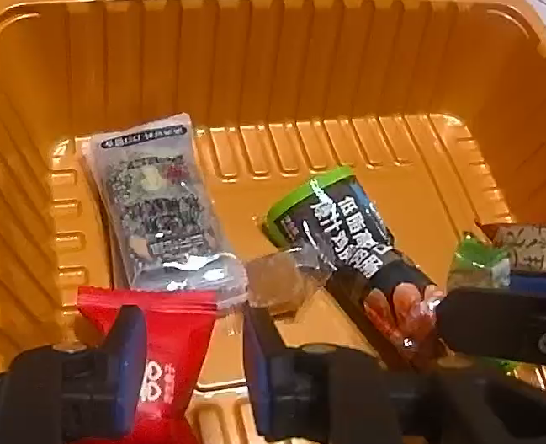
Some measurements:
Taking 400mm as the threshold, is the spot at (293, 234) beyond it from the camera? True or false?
false
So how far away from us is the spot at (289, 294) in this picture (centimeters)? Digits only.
23.5
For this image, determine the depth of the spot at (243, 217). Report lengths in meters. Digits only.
0.270
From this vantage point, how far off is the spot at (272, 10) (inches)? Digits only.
10.2
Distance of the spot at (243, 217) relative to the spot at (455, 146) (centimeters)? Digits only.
12.8
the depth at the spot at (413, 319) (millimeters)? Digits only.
232
